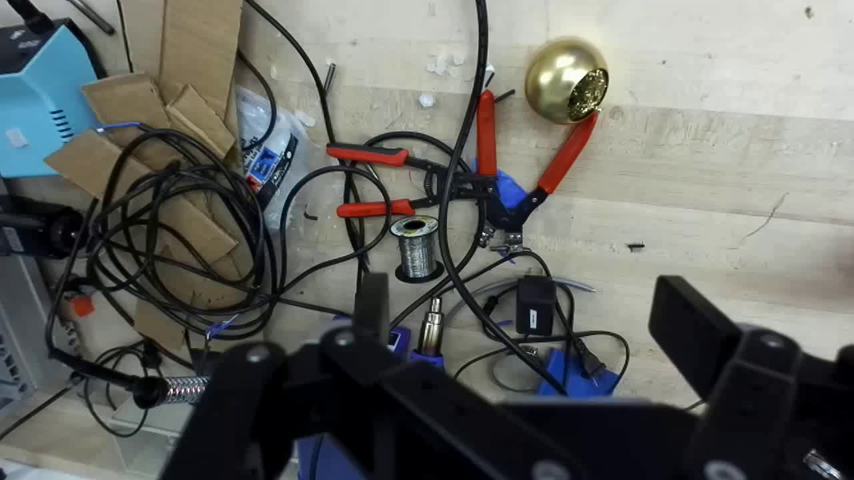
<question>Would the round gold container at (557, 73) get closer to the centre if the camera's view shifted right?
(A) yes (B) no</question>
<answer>A</answer>
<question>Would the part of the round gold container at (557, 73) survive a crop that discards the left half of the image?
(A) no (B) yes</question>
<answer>B</answer>
